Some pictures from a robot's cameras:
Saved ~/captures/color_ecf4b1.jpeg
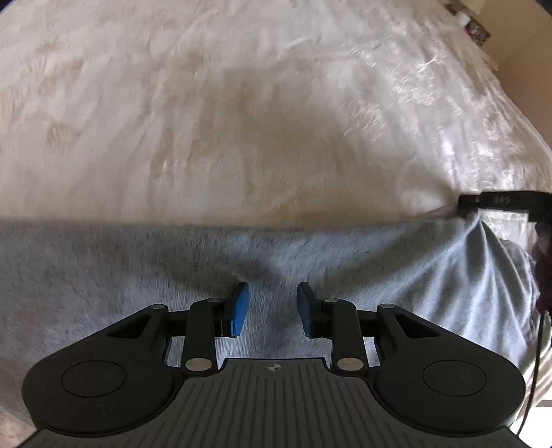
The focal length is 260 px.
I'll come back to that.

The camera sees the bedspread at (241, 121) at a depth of 19.1 centimeters.
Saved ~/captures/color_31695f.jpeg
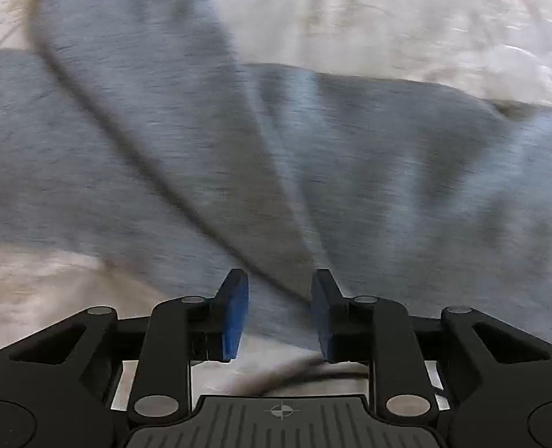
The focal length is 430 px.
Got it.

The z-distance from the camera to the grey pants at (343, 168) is 23.1 centimeters.
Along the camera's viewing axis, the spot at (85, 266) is 20.9 centimeters out.
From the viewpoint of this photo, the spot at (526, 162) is 24.2 centimeters away.
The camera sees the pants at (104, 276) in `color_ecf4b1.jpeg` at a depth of 13.4 centimeters.
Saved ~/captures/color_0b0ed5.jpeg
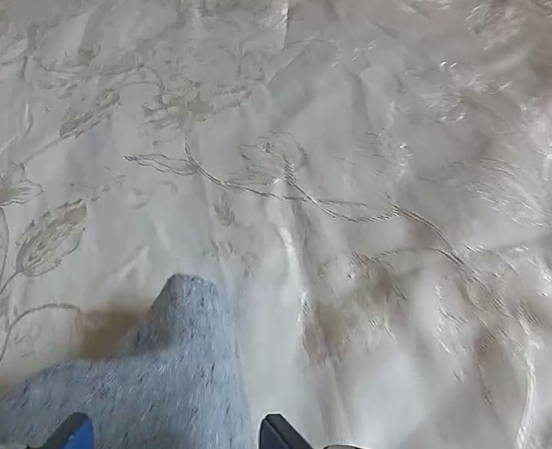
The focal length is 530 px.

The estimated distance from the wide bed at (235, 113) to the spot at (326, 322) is 17.2 centimeters.
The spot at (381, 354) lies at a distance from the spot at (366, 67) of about 22.0 centimeters.
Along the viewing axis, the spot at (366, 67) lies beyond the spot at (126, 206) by 5.1 centimeters.
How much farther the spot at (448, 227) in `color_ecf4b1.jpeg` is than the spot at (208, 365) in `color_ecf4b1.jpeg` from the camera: 12.8 centimeters.
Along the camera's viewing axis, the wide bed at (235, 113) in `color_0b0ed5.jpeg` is 36.0 centimeters out.
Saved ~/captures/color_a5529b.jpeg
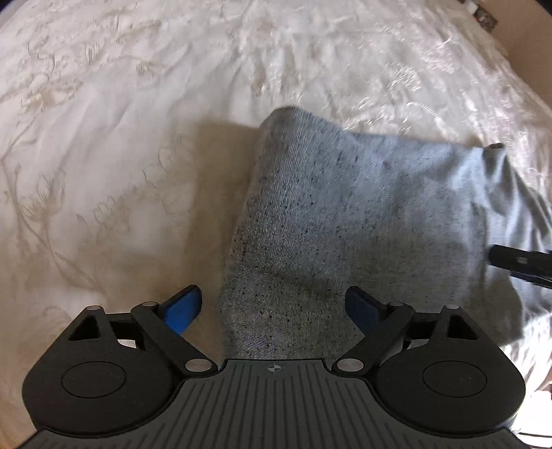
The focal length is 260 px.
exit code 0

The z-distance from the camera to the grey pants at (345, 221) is 14.5 centimeters.
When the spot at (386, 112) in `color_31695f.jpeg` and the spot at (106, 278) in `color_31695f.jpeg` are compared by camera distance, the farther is the spot at (386, 112) in `color_31695f.jpeg`.
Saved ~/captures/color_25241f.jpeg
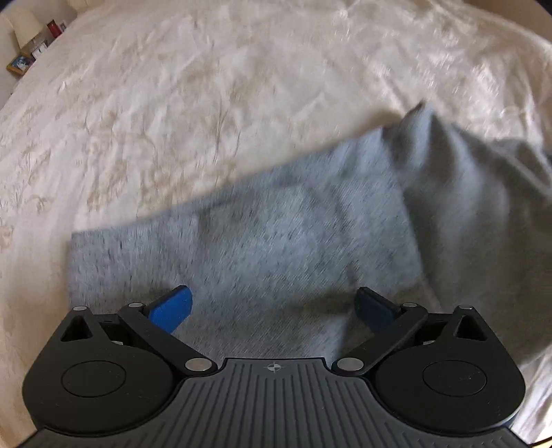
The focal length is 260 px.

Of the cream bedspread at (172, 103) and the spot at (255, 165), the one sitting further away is the cream bedspread at (172, 103).
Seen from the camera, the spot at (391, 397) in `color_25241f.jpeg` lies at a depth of 4.6 centimeters.
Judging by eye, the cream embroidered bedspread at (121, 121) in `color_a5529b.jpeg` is 16.2 centimeters from the camera.
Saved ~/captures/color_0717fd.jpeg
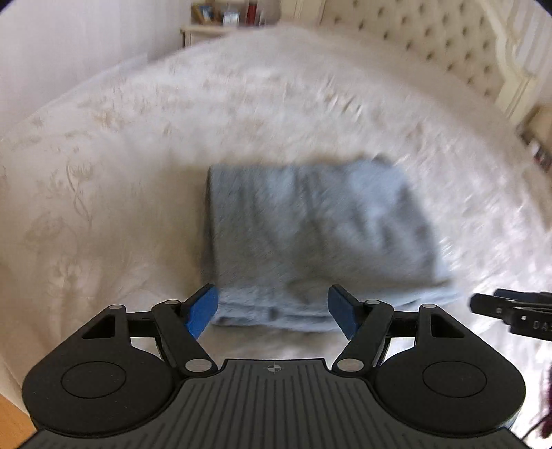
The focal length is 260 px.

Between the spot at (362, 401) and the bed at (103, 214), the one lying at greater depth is the bed at (103, 214).
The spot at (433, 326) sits 8.1 centimeters from the camera.
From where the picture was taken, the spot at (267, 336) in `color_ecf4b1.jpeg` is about 14.2 centimeters away.
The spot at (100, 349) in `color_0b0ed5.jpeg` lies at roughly 26.0 centimeters from the camera.
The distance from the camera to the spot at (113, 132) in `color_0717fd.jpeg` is 32.6 centimeters.
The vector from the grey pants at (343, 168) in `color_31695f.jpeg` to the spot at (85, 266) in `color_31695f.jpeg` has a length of 15.0 centimeters.
